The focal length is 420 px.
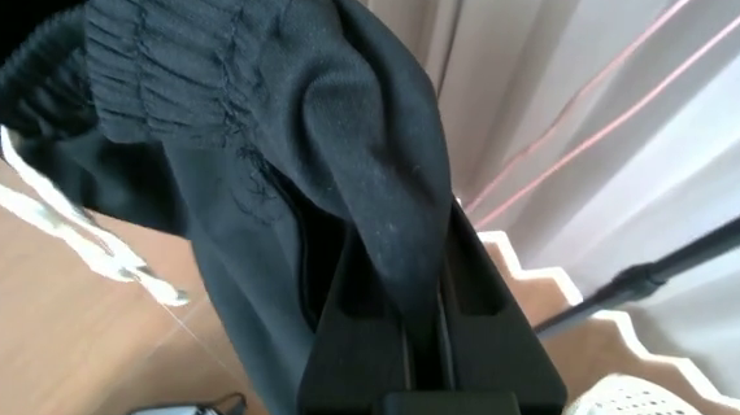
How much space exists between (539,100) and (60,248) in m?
1.367

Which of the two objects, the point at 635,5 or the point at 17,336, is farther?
the point at 17,336

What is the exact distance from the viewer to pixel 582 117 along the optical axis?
0.793m

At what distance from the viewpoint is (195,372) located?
111.1 centimetres

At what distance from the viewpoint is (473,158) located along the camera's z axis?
110.1 centimetres

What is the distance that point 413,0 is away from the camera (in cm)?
83.0

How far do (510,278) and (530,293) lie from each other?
0.240ft

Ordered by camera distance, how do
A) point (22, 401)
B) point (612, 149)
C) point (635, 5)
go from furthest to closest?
point (22, 401) > point (612, 149) > point (635, 5)

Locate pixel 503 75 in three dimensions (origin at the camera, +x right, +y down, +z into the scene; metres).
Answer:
(0.269, -0.265, 0.838)

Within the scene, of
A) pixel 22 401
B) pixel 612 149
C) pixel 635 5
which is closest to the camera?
pixel 635 5

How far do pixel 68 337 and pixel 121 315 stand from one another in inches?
5.50

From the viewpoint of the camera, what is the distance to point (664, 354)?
1.163m

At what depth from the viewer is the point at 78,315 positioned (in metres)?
1.159

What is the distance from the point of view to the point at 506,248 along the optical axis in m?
1.328

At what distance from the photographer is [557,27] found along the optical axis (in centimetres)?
69.2

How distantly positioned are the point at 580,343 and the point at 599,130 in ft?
2.446

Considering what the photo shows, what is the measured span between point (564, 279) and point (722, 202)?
0.561 m

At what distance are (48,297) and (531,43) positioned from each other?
4.556ft

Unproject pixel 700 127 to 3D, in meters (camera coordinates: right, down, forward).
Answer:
(0.532, -0.129, 0.660)

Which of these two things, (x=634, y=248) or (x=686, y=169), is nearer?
(x=686, y=169)

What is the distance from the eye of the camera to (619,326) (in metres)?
1.231

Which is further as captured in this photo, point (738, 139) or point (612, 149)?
point (612, 149)

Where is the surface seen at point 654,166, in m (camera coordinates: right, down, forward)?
(0.533, -0.076, 0.771)
